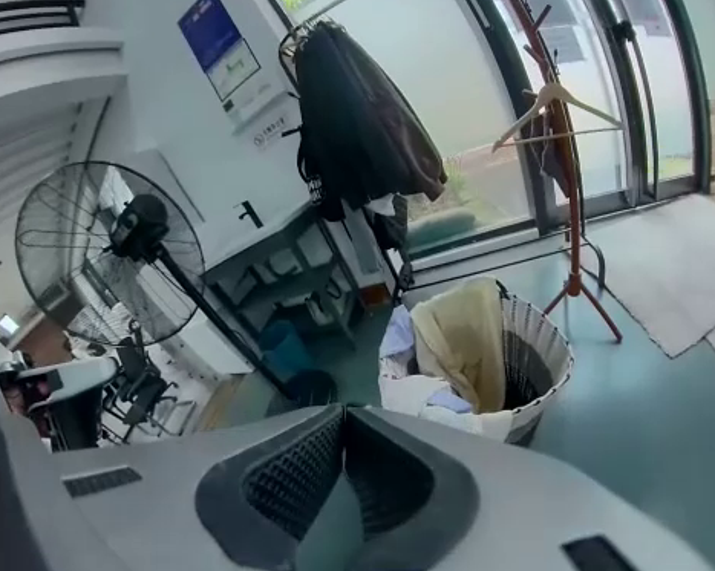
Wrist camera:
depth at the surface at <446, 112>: 109.8cm
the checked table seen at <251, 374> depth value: not found
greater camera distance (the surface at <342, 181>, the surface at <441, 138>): the surface at <441, 138>
